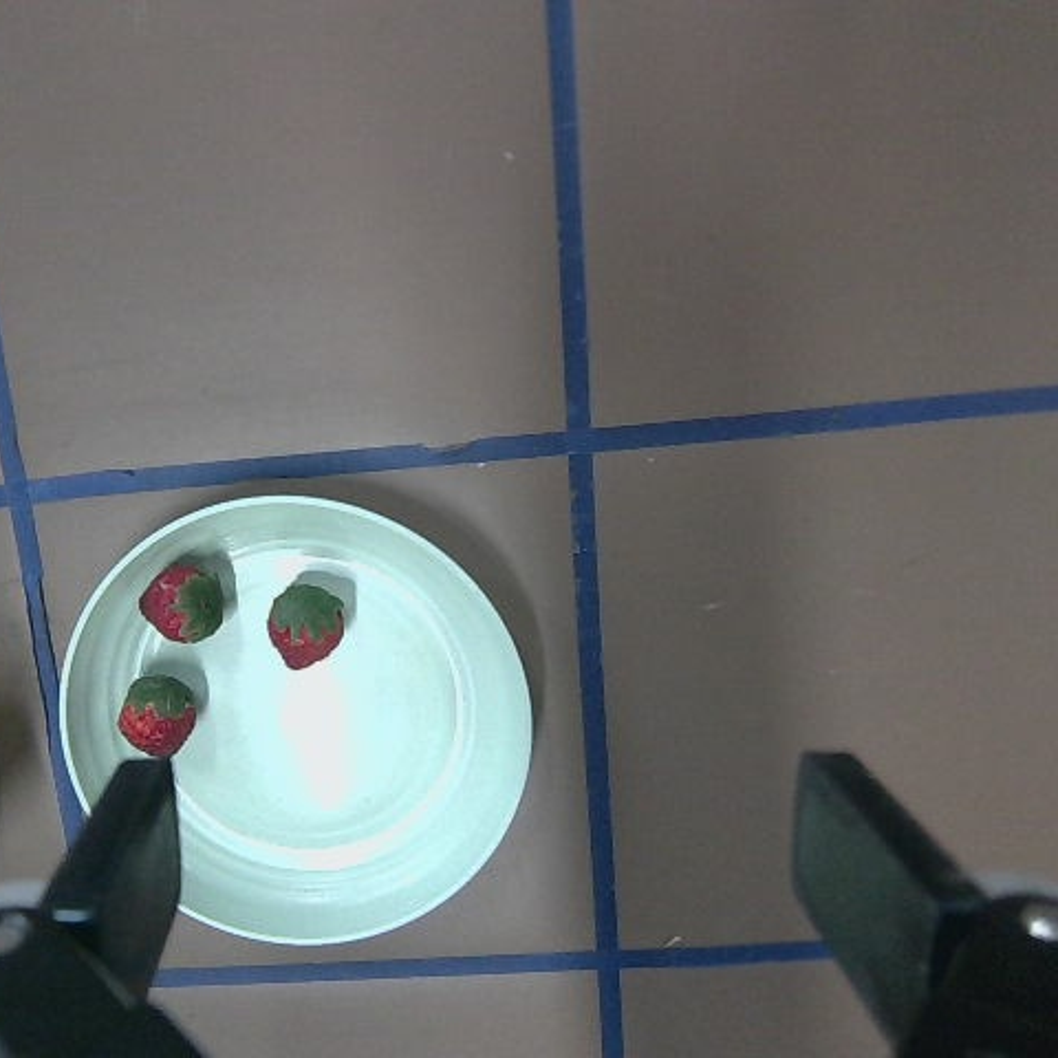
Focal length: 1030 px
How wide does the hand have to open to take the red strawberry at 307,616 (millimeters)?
30 millimeters
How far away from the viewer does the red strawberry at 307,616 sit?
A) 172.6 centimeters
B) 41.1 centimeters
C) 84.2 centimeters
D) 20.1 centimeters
B) 41.1 centimeters
